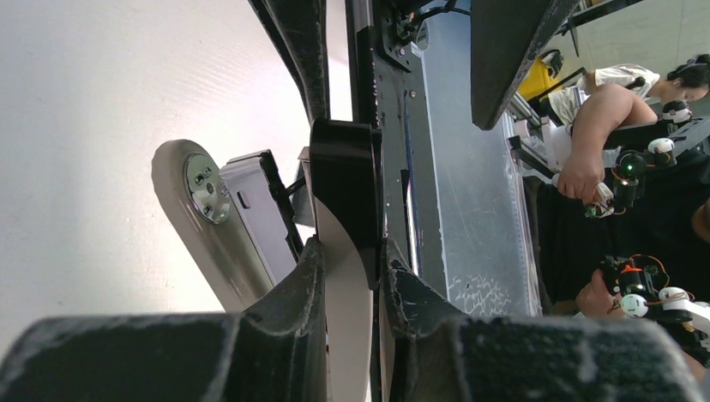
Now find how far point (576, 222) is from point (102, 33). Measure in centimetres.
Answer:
109.8
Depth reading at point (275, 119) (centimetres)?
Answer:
29.9
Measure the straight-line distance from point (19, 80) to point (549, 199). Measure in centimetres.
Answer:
114.7
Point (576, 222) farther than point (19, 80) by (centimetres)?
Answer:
81.9
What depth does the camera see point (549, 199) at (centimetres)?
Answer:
106.4
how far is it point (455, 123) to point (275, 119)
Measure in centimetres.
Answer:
37.0
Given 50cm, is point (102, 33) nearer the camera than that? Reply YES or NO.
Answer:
YES
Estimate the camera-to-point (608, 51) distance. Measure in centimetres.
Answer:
356.6
